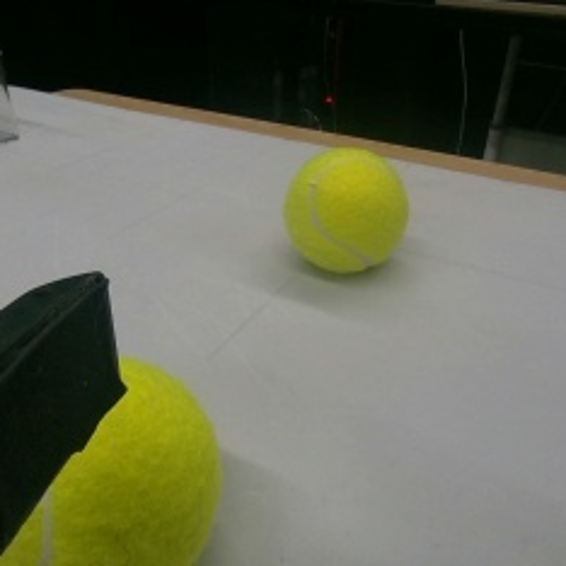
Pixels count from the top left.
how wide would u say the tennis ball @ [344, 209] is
6.3 centimetres

